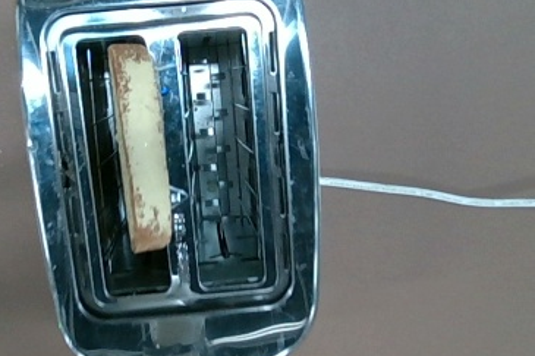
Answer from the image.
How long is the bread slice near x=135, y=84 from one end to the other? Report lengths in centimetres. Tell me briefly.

Approximately 10 cm.

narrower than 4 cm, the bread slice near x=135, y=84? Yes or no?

Yes

